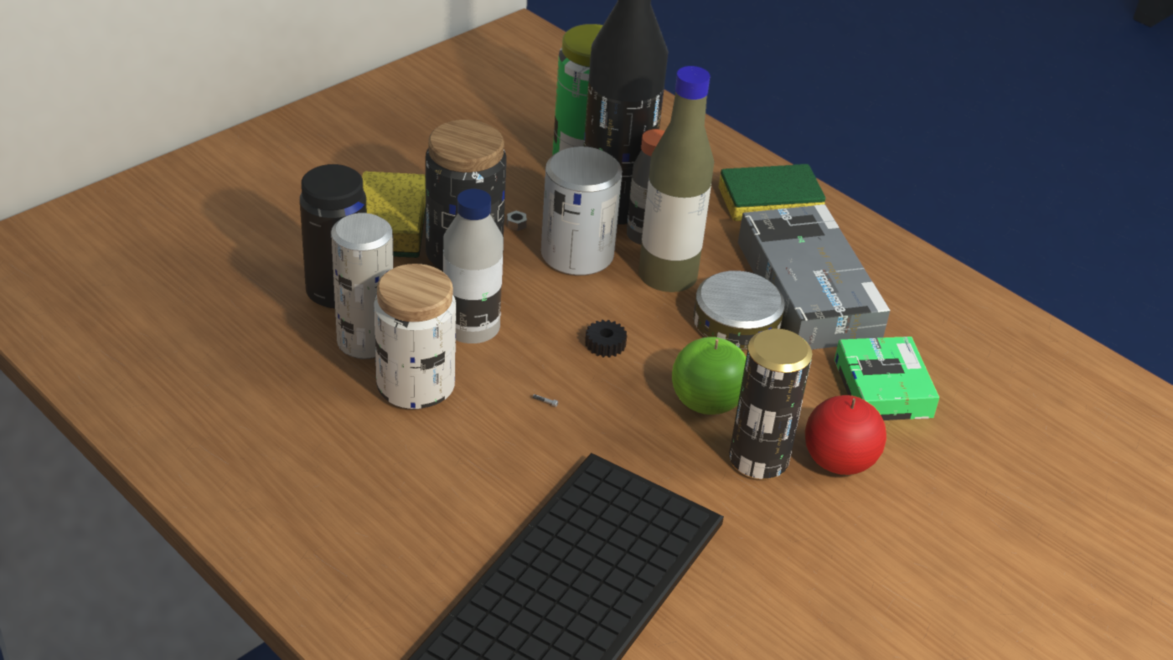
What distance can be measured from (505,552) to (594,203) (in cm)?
39.0

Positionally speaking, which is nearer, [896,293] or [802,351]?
[802,351]

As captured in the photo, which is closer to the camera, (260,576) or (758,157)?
(260,576)

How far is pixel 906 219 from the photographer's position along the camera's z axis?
10.438ft

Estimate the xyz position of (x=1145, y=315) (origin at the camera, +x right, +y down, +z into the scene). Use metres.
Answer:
(1.089, -0.029, 2.991)

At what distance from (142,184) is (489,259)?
1.450 ft

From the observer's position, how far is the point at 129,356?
55.16 inches

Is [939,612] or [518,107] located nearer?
[939,612]

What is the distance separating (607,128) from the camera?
1.531 meters

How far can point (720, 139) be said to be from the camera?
1739 mm

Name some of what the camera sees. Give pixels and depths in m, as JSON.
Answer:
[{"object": "jar", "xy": [415, 336], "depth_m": 1.309}]

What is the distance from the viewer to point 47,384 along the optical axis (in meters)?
1.366

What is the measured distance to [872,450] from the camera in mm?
1310

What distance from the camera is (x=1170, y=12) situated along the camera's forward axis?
392.0 centimetres

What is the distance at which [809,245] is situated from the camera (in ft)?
5.020

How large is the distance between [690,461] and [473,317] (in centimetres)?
24.6

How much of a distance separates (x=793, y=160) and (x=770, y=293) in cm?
189.5

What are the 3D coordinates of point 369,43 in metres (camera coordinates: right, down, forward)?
(-0.253, -0.334, 1.790)
